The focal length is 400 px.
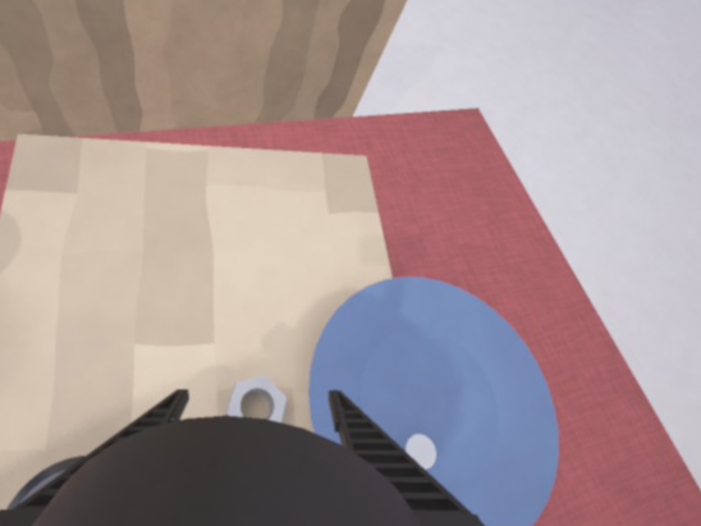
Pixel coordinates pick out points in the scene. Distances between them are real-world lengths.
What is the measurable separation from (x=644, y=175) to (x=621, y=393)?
1.613 metres

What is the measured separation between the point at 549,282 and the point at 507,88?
148.8 cm

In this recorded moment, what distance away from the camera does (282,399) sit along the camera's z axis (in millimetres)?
280

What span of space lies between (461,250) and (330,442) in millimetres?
378

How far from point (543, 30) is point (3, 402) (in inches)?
92.42

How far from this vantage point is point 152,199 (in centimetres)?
33.1

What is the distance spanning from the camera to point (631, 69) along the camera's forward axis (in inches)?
81.81

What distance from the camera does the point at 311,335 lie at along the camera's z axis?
331 millimetres

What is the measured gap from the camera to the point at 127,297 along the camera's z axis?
0.287m

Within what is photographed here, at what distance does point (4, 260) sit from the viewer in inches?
10.38

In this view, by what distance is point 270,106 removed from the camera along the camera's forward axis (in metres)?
0.716

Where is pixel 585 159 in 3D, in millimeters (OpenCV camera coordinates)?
(824, -376, 1669)

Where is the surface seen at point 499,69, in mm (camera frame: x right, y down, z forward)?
(557, -767, 1754)

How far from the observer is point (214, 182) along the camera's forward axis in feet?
1.182
